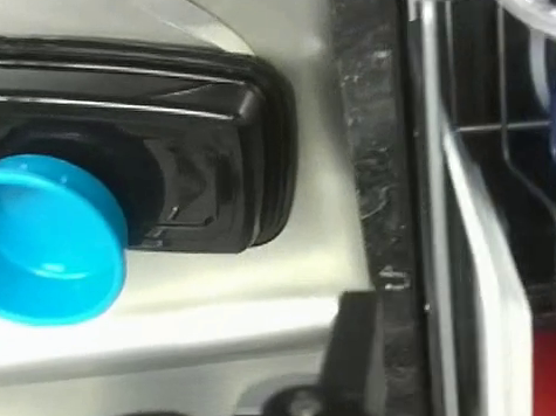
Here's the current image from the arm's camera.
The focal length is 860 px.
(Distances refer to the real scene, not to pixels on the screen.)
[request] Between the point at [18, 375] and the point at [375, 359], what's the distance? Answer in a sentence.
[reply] A straight line from the point at [18, 375] to the point at [375, 359] would be 24.7in long.
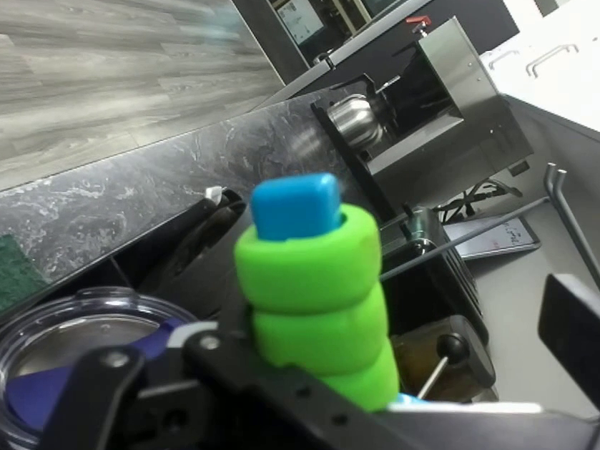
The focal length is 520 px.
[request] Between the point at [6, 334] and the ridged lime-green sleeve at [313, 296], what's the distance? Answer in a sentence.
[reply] A straight line from the point at [6, 334] to the ridged lime-green sleeve at [313, 296] would be 5.5in long.
